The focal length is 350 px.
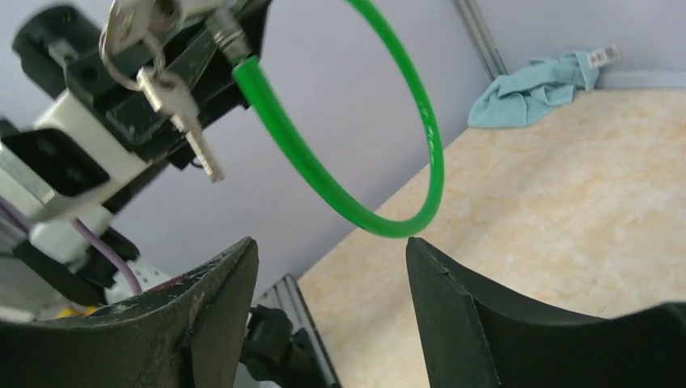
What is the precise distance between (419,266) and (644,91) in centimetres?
70.1

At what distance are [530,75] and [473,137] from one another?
0.172 metres

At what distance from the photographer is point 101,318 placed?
66 mm

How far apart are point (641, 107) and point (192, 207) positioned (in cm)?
83.8

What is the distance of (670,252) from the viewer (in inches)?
15.20

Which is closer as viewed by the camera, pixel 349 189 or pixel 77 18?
pixel 77 18

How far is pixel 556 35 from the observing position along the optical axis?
2.314 ft

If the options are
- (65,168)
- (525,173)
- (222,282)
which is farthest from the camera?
(525,173)

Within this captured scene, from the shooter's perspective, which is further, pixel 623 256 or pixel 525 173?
pixel 525 173

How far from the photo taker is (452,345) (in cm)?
9.3

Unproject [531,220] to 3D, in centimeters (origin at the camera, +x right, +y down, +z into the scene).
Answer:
(28.9, 3.7, 53.3)

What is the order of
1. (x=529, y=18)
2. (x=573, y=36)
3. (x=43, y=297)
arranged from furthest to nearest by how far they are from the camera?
(x=529, y=18) > (x=573, y=36) > (x=43, y=297)

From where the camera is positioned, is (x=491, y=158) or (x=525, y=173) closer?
(x=525, y=173)

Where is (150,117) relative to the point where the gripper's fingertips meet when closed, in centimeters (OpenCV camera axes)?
(-10.3, -6.4, 4.4)

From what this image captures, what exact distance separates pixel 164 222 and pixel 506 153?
70.6cm

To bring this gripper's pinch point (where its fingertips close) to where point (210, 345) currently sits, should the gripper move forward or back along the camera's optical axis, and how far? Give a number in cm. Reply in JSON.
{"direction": "back", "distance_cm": 5.5}

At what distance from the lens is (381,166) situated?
2.802 feet

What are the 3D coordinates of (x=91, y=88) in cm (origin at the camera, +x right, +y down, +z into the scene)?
(-13.2, -5.7, 18.1)

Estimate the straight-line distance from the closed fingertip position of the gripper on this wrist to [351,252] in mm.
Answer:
624

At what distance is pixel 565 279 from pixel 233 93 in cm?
44.0

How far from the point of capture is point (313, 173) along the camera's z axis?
170mm

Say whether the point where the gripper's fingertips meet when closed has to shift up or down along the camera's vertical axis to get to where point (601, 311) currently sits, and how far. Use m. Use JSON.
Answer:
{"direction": "down", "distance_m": 0.107}

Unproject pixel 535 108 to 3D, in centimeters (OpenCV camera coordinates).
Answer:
(40.2, -18.4, 72.7)

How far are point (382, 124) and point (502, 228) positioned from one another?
38.6cm

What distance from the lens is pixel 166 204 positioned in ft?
2.329

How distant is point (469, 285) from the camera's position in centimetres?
9.1

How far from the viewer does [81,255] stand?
0.450m
